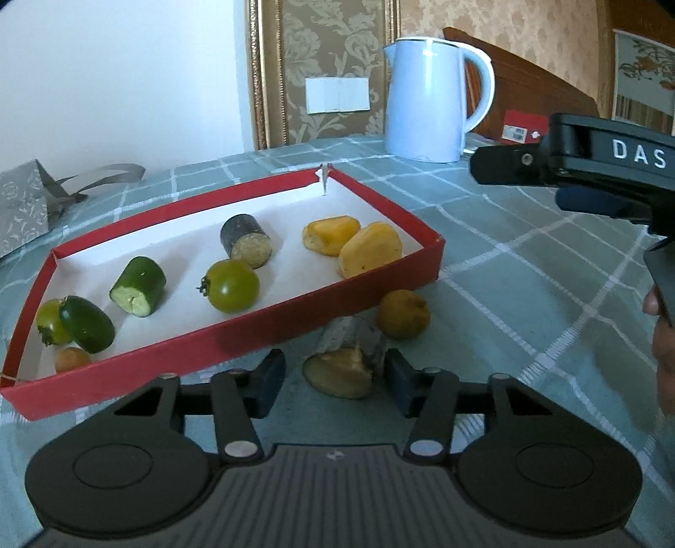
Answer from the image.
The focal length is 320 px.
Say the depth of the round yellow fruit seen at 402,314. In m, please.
Approximately 0.171 m
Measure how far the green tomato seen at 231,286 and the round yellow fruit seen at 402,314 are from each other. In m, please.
Approximately 0.102 m
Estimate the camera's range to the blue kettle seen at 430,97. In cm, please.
Approximately 45.9 cm
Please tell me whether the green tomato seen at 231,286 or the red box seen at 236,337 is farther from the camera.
The green tomato
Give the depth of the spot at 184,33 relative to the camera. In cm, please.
Approximately 48.3 cm
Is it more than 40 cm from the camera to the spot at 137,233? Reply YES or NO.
NO
